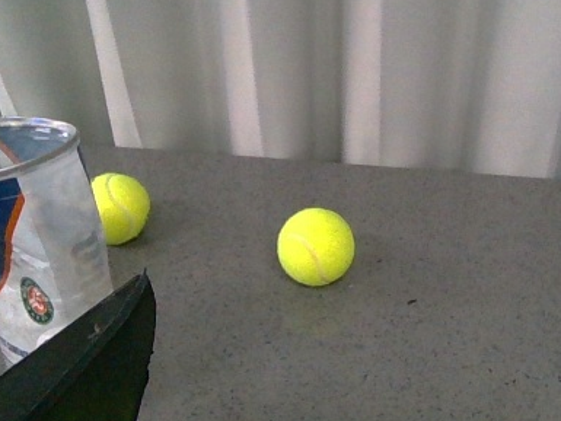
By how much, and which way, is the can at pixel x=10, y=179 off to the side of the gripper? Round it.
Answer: From here, 19 centimetres left.
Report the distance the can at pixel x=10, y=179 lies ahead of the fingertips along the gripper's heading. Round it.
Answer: Something like 19 centimetres.
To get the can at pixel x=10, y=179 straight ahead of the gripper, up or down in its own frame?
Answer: Move the gripper down.
